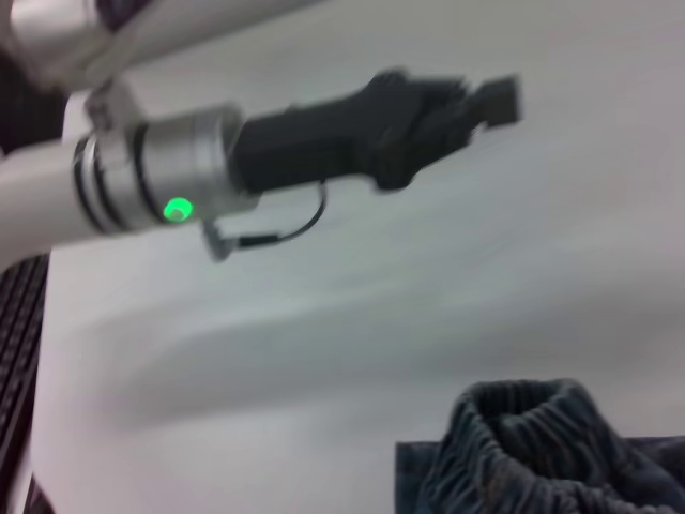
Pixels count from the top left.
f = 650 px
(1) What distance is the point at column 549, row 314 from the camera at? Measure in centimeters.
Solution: about 38.1 centimeters
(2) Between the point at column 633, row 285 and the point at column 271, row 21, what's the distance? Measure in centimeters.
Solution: about 42.9 centimeters
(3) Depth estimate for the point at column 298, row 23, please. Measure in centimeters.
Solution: about 62.2 centimeters
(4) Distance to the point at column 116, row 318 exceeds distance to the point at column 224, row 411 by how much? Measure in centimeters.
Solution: about 6.6 centimeters
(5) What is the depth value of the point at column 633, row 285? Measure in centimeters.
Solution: about 38.0 centimeters
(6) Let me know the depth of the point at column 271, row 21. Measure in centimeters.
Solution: about 63.5 centimeters
